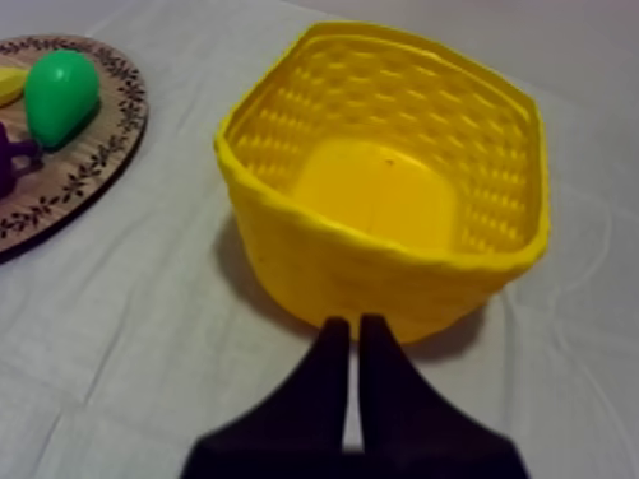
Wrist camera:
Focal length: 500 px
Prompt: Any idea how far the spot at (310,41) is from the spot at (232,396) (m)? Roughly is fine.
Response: 0.24

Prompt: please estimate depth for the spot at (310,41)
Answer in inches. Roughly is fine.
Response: 13

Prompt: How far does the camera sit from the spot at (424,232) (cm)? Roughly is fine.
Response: 36

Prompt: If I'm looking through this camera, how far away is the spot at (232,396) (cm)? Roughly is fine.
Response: 26

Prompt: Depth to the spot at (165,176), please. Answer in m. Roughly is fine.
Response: 0.35

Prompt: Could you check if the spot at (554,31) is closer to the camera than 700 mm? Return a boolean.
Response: true

